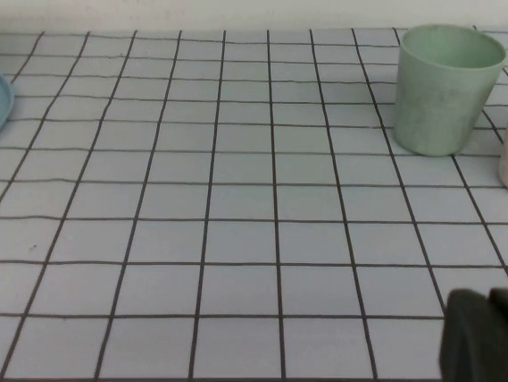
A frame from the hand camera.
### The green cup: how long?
3.8 inches

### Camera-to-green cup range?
14.1 inches

